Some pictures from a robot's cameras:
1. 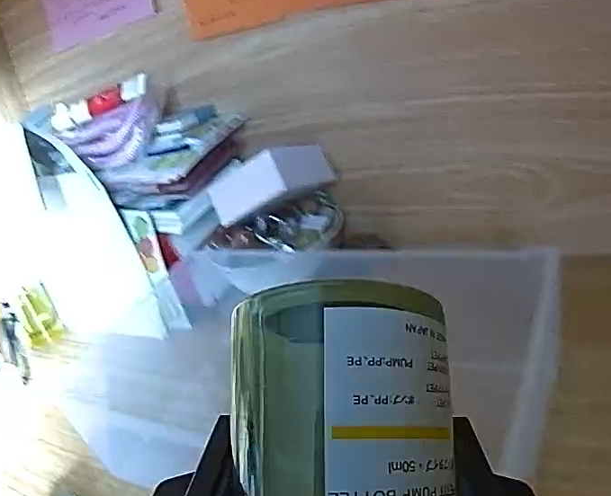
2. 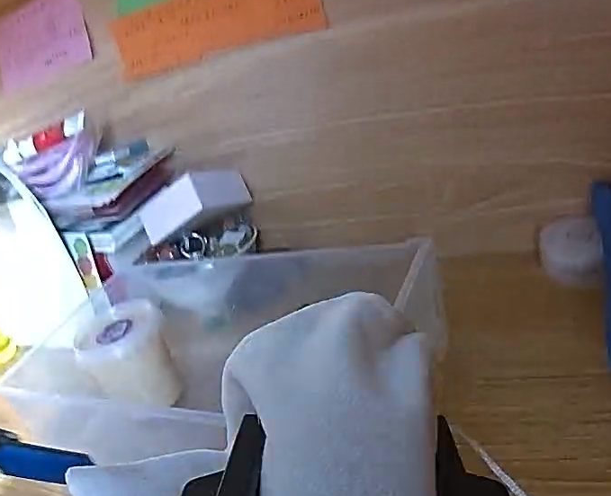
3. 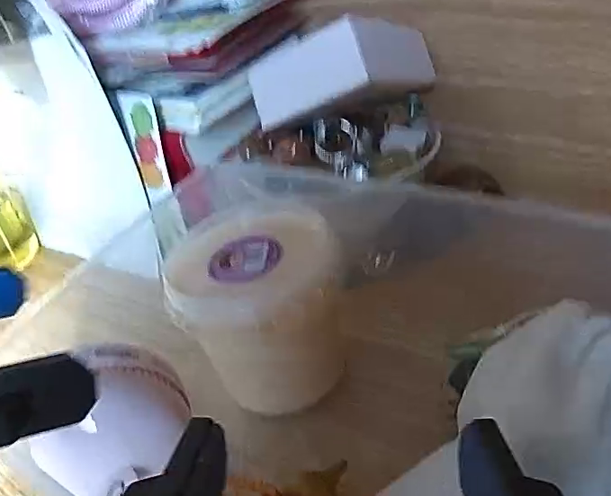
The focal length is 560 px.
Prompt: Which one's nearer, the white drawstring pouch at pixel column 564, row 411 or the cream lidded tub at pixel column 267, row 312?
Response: the white drawstring pouch

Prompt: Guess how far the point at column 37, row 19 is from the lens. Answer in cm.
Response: 24.7 centimetres

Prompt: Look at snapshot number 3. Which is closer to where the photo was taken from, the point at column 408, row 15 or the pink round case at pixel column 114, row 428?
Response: the pink round case at pixel column 114, row 428

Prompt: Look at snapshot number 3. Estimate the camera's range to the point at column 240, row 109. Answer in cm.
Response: 29.4 centimetres

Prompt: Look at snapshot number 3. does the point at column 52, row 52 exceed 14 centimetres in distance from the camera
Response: yep

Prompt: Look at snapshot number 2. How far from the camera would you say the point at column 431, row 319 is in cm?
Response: 32.7 centimetres

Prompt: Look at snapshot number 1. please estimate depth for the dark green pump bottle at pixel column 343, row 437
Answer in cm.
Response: 8.5 centimetres

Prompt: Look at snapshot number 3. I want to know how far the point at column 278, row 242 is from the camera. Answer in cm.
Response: 21.2 centimetres

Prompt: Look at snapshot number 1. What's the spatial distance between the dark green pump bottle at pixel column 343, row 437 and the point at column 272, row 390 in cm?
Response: 1.5 centimetres

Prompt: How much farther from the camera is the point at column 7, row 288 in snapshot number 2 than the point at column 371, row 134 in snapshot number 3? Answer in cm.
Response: 23.3 centimetres

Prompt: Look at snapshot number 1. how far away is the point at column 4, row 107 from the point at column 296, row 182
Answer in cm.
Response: 38.4 centimetres

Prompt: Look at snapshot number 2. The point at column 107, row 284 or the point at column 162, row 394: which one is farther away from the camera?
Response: the point at column 107, row 284

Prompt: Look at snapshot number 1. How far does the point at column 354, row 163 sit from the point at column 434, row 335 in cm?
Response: 36.5 centimetres

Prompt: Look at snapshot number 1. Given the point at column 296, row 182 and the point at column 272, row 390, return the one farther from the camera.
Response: the point at column 296, row 182

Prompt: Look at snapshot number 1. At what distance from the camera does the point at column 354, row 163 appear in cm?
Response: 45.4 centimetres

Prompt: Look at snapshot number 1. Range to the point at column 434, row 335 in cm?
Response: 9.9 centimetres

